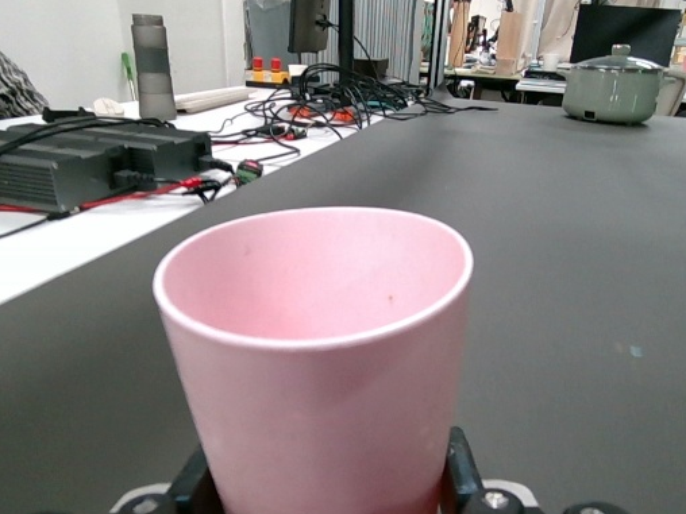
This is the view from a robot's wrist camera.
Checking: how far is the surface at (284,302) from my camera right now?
The camera is 5.7 inches from the surface at (284,302).
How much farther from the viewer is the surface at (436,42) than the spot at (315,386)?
67.2 inches, approximately.
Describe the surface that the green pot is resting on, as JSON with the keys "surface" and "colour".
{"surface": "tabletop", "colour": "dark grey"}
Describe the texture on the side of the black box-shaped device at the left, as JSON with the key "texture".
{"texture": "ridged, with parallel fins"}
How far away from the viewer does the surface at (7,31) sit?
Close to 86.9 inches.
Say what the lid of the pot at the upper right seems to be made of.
Clear glass with a metal rim
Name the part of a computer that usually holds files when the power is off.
The storage drive (hard drive or SSD)
